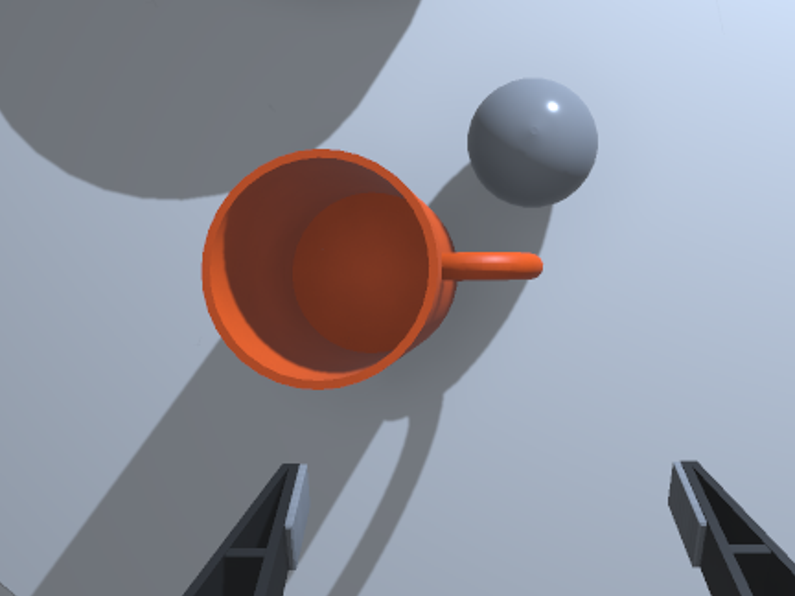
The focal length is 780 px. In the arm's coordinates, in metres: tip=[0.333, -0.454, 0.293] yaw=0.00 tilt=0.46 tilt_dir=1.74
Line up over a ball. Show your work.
Ball: at (532, 142)
Spot straight below the gripper: (499, 370)
Error right in the image ≈ 0.015 m
Error up in the image ≈ 0.095 m
Image right, in the arm's axes = (cos(yaw), sin(yaw)) = (cos(0.00), sin(0.00)) = (1.000, 0.000)
Image up, in the arm's axes = (-sin(yaw), cos(yaw)) = (0.000, 1.000)
Move = error right * image right + error up * image up = 0.015 * (1.000, 0.000) + 0.095 * (0.000, 1.000) = (0.015, 0.095) m
Goal = tip + move = (0.333, -0.454) + (0.015, 0.095) = (0.348, -0.359) m
Distance to move = sqrt(0.015^2 + 0.095^2) = 0.096 m
Lined up before the move (within 0.02 m)? 0.096 >= 0.02, so no
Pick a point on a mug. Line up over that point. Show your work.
Mug: at (334, 269)
Spot straight below the gripper: (499, 370)
Error right in the image ≈ -0.077 m
Error up in the image ≈ 0.046 m
Image right, in the arm's axes = (cos(yaw), sin(yaw)) = (cos(0.00), sin(0.00)) = (1.000, 0.000)
Image up, in the arm's axes = (-sin(yaw), cos(yaw)) = (0.000, 1.000)
Move = error right * image right + error up * image up = -0.077 * (1.000, 0.000) + 0.046 * (0.000, 1.000) = (-0.077, 0.046) m
Goal = tip + move = (0.333, -0.454) + (-0.077, 0.046) = (0.256, -0.408) m
Distance to move = sqrt((-0.077)^2 + 0.046^2) = 0.090 m
Lined up before the move (within 0.02 m)? 0.090 >= 0.02, so no
